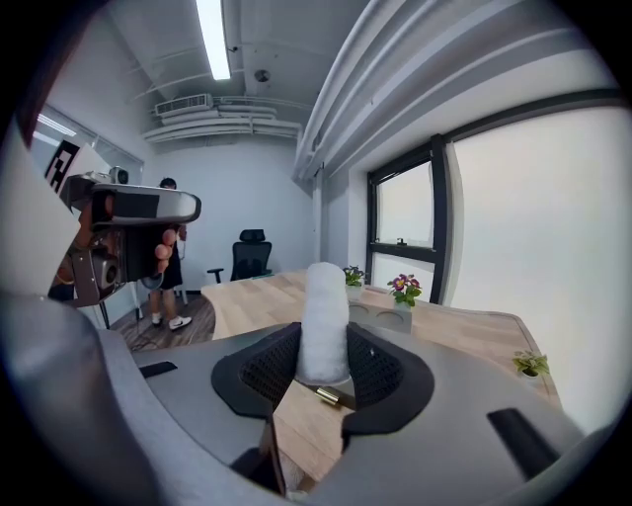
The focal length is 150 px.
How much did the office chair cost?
Can't tell from the photo.
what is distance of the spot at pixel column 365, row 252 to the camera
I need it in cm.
181 cm
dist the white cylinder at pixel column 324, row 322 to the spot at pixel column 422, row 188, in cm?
140 cm
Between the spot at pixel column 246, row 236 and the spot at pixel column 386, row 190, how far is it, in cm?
187 cm
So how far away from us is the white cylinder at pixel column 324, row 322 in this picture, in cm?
10 cm
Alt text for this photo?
A gripper holds a fuzzy white cylindrical object above a wooden desk in an office with potted plants and large windows.
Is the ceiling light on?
Yes, it's lit.
